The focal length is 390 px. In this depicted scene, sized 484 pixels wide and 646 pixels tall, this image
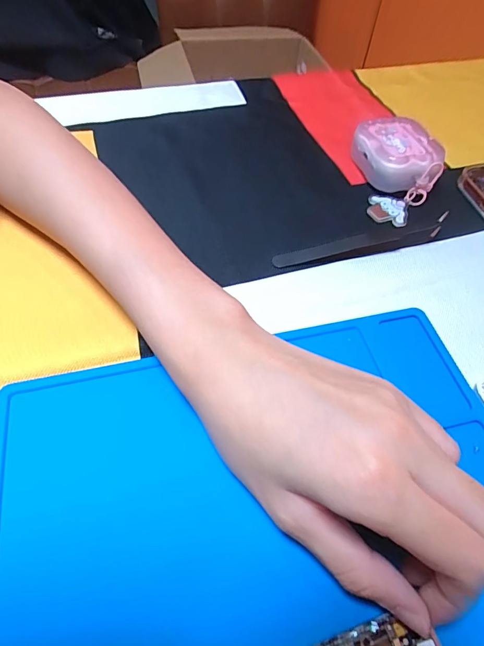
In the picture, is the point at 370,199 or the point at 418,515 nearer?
the point at 418,515

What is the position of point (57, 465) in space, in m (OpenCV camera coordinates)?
(-0.086, 0.066, 0.184)

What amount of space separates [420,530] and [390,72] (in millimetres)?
431

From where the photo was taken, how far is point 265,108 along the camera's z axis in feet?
1.149

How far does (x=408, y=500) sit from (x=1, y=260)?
0.817ft

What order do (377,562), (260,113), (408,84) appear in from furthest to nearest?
(408,84), (260,113), (377,562)

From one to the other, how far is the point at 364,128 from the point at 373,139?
20 mm

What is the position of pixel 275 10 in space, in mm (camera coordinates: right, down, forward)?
(88, -817, 1032)

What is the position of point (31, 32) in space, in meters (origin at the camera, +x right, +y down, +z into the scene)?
(-0.576, -0.794, 1.076)

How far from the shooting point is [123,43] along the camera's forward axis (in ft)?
3.609

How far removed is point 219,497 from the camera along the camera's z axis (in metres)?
0.174

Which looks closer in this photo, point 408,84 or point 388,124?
point 388,124

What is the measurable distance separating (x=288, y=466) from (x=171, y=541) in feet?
0.236

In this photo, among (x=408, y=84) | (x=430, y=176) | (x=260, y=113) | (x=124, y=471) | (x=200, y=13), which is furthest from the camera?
(x=200, y=13)

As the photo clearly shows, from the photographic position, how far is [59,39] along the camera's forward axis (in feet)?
3.508

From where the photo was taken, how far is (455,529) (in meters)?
0.122

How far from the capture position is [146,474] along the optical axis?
18.4cm

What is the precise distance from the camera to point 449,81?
39.6 centimetres

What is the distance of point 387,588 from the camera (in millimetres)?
137

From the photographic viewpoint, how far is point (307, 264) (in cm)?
24.5

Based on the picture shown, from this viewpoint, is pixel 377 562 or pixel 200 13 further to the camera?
pixel 200 13

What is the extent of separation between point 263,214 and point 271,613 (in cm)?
24.7

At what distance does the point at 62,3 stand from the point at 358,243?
3.914 feet
